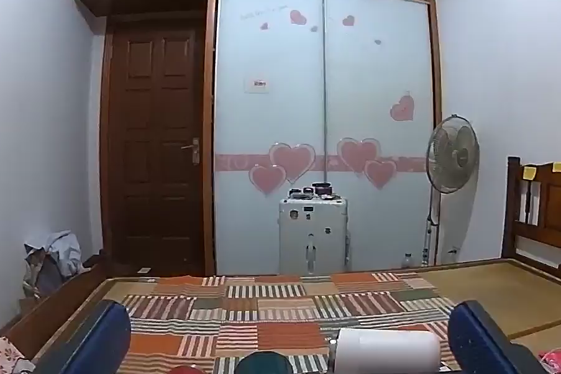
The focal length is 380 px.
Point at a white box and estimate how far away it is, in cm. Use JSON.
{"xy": [314, 229], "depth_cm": 202.6}
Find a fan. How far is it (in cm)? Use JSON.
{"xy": [451, 155], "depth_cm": 193.3}
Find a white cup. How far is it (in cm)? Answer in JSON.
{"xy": [386, 353], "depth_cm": 42.6}
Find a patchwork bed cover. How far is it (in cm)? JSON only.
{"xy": [264, 316], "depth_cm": 116.2}
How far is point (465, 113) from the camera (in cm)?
217.6
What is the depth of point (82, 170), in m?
2.661
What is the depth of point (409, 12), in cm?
237.9
